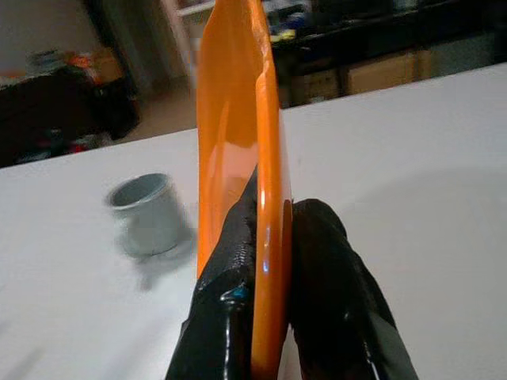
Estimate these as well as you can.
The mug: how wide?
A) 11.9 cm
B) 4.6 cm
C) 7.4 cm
C) 7.4 cm
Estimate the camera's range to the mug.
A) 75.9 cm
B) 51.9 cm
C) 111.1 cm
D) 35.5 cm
D) 35.5 cm
